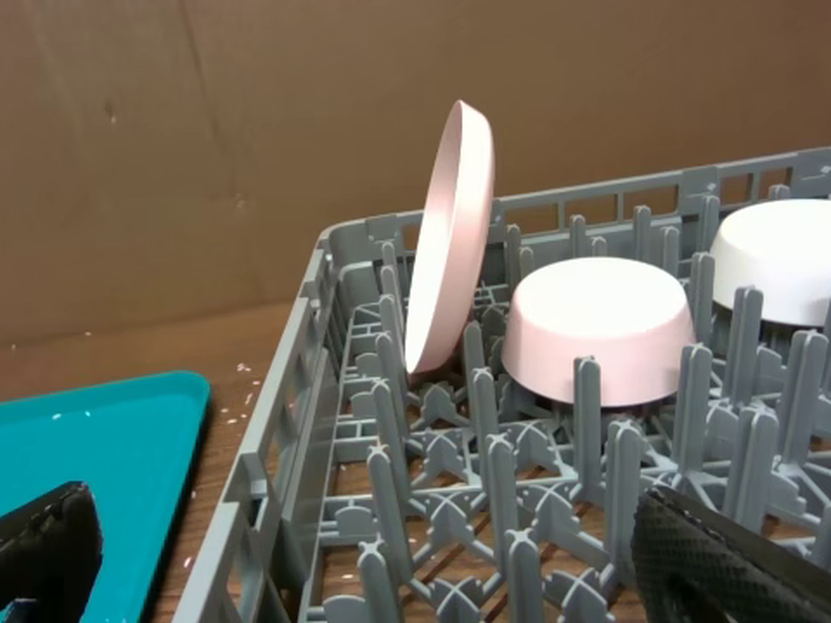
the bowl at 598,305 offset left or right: 132 mm right
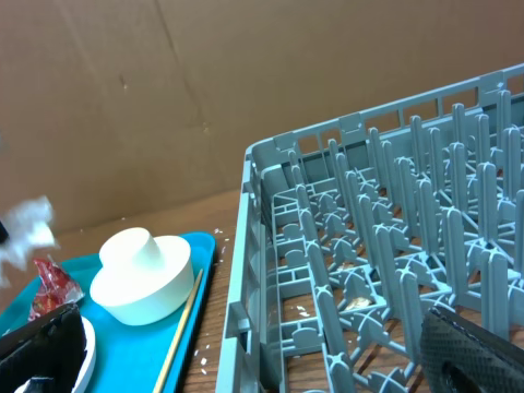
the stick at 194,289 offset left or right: 66 mm left
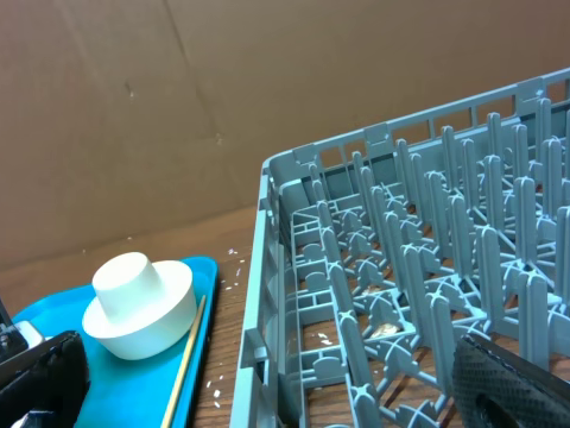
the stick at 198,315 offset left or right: 74 mm left
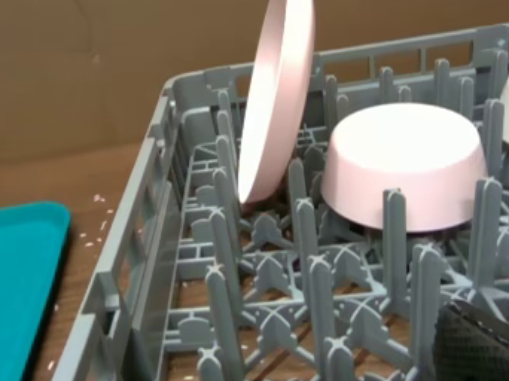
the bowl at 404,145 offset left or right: 132 mm right
